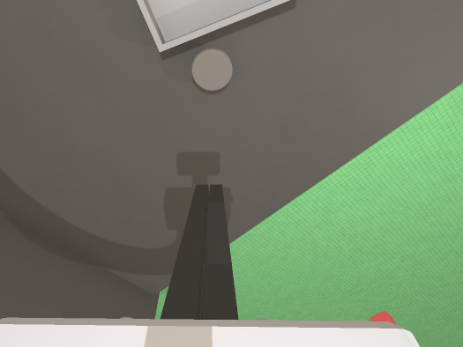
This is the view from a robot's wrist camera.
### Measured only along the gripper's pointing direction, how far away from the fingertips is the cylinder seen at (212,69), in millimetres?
~243 millimetres.

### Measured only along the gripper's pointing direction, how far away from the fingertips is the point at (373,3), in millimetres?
~276 millimetres.

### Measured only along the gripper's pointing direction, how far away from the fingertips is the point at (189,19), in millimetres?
~264 millimetres.

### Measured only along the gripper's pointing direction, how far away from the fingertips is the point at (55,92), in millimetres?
~256 millimetres.

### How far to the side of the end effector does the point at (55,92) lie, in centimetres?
Left 24.1 centimetres.

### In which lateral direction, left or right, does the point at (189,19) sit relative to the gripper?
Left.

